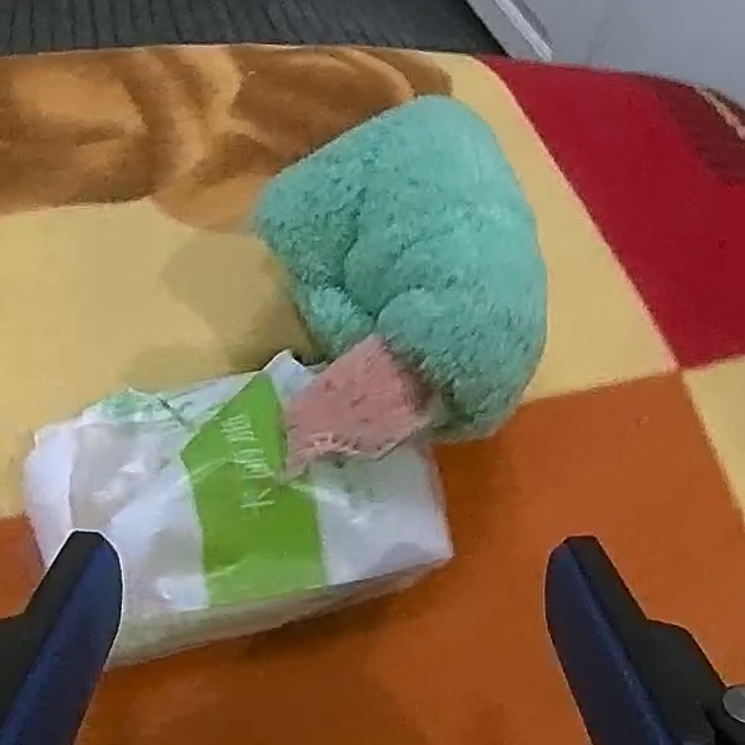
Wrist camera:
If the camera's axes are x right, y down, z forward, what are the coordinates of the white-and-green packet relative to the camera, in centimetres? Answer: (-1.8, 2.8, 14.1)
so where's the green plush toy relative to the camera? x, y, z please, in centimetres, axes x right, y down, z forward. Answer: (1.6, -1.7, 14.0)
